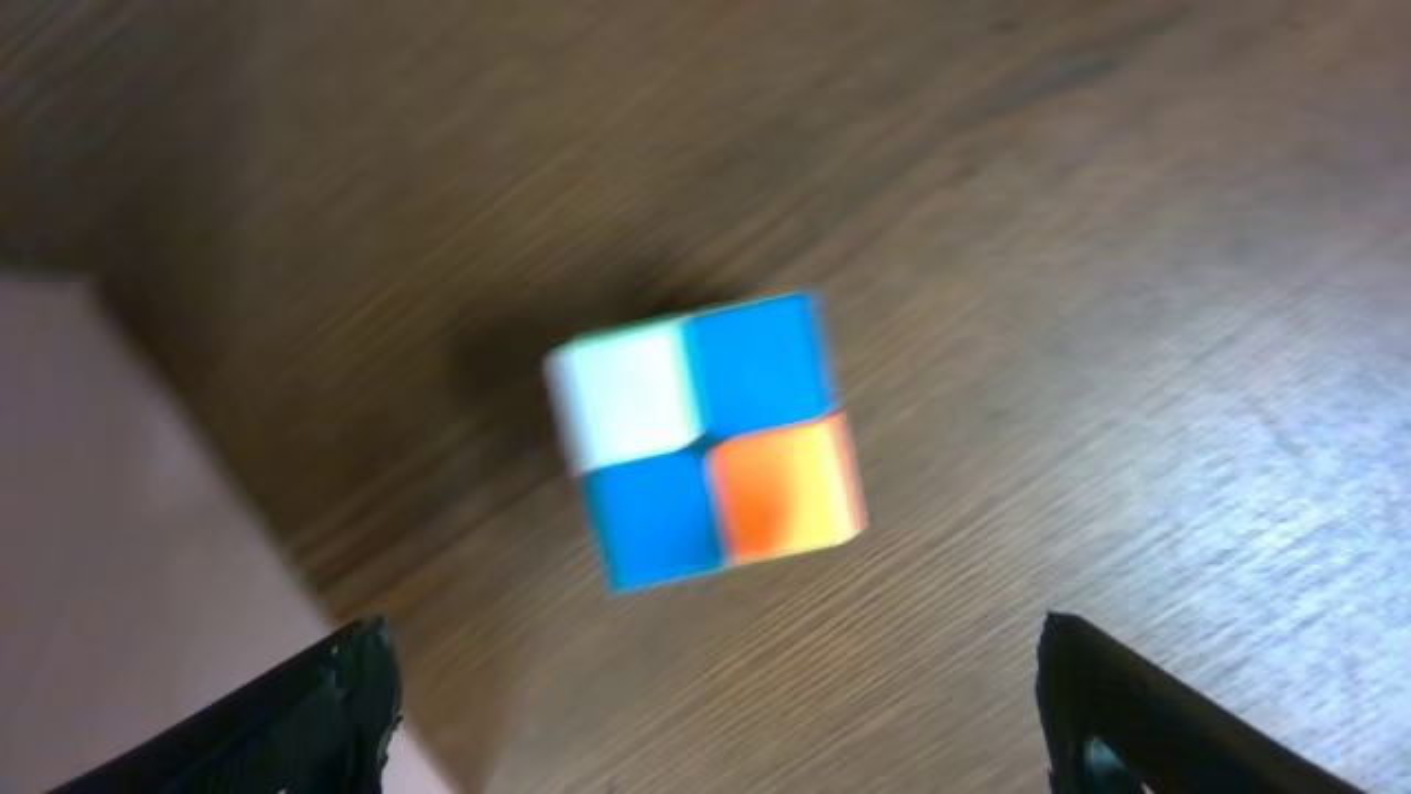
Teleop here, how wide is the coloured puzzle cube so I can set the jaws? 2.1 in
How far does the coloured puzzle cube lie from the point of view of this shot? 5.5 in
